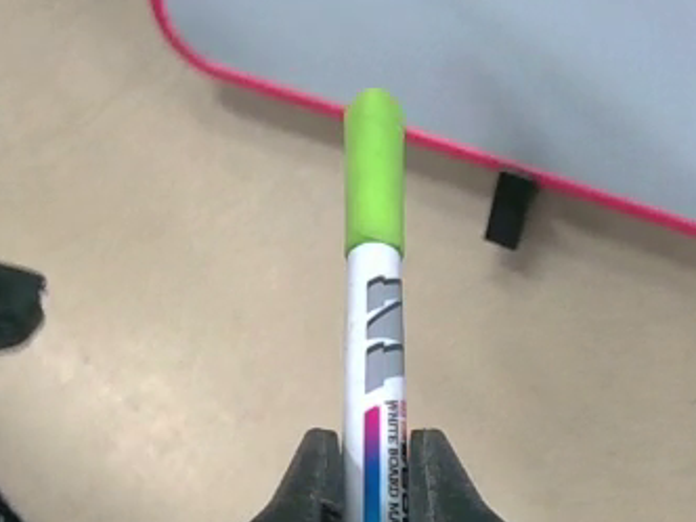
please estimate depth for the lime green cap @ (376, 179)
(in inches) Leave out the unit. 7.0
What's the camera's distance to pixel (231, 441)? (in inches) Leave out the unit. 14.0
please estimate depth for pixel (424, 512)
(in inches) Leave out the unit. 4.1
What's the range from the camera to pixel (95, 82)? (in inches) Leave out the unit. 15.3
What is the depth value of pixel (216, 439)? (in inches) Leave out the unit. 14.1
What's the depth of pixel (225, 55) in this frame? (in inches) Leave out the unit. 13.6
